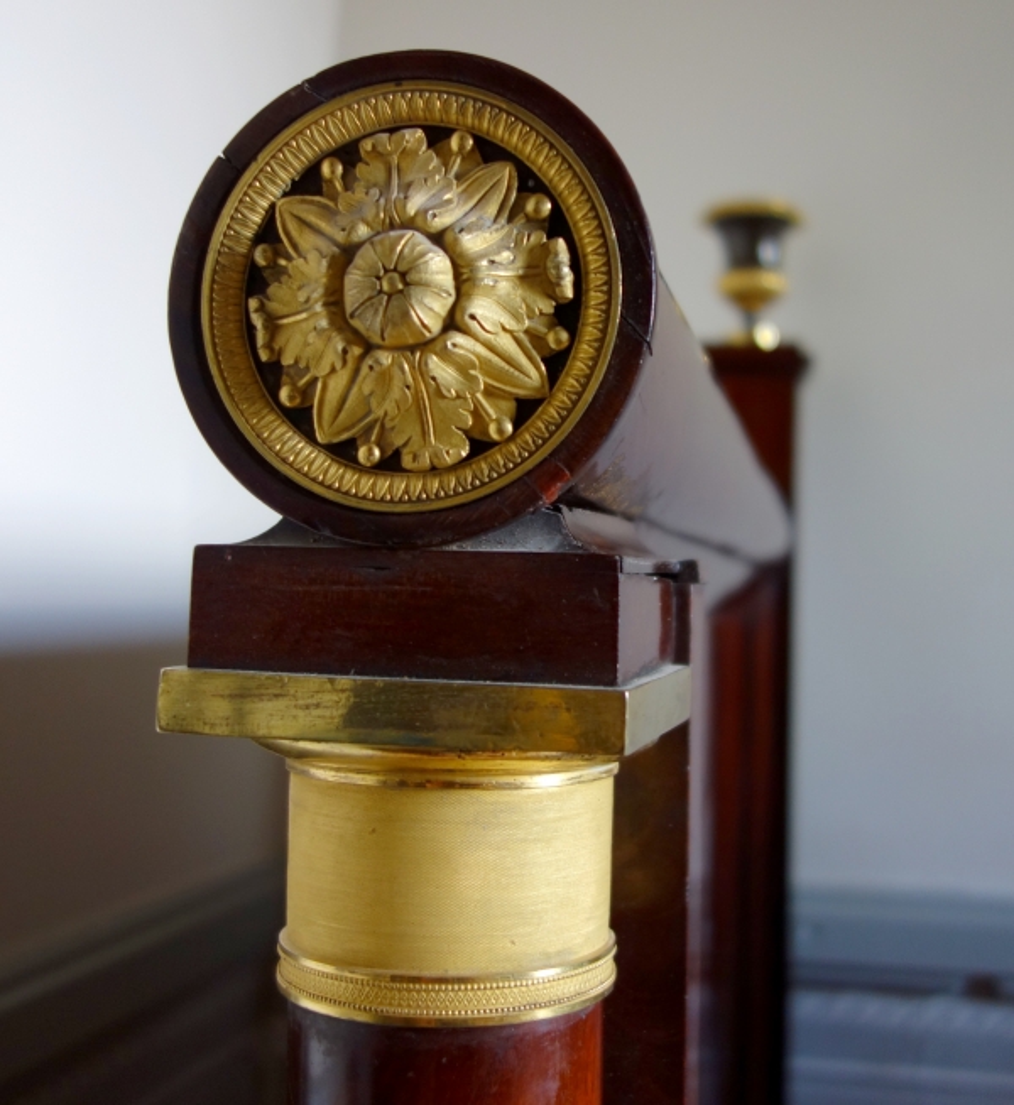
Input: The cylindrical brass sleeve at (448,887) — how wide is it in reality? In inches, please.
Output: 2.7 inches
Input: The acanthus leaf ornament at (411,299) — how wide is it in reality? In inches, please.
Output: 3.0 inches
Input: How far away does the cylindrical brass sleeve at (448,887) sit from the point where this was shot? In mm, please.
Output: It's 417 millimeters away.
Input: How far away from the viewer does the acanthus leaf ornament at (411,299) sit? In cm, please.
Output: Close to 41.6 centimeters.
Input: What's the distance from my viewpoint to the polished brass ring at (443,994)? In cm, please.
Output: Depth: 41.4 centimeters.
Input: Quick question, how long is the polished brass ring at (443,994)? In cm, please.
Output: I'd say 7.1 centimeters.
